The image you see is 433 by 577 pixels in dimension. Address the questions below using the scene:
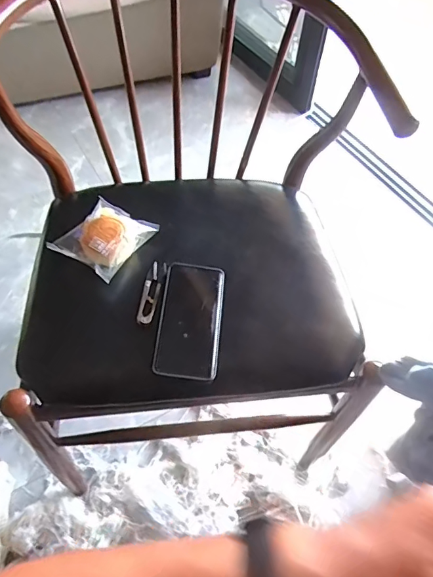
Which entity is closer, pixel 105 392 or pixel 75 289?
pixel 105 392

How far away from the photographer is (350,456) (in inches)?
35.16

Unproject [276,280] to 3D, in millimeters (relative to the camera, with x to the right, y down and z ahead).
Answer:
(82, -11, 627)

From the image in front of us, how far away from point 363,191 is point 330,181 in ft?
0.29

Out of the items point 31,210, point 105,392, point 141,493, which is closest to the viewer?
point 105,392

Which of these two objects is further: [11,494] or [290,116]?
[290,116]

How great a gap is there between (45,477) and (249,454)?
0.38 metres

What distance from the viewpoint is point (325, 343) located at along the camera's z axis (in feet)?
1.98

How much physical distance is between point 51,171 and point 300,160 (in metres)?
0.38

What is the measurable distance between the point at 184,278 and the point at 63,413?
22.4cm

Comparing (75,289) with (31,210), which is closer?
(75,289)

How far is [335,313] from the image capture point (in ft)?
2.01

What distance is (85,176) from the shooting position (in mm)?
1348

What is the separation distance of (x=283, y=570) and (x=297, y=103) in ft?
4.71

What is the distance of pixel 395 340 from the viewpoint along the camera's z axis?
3.739 feet

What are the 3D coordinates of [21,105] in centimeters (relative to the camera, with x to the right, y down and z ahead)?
(-59.4, -56.0, 141.0)

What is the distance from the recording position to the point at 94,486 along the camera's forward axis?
2.735 ft

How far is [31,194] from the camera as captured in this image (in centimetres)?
129.6

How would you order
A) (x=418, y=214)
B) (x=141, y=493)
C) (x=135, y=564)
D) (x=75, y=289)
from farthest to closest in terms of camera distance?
(x=418, y=214) > (x=141, y=493) > (x=75, y=289) > (x=135, y=564)

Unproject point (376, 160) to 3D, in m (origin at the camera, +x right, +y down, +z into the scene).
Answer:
(0.411, -0.328, 1.188)

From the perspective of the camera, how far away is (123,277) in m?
0.64

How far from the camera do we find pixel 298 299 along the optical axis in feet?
2.00

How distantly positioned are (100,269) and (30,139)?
0.19 metres
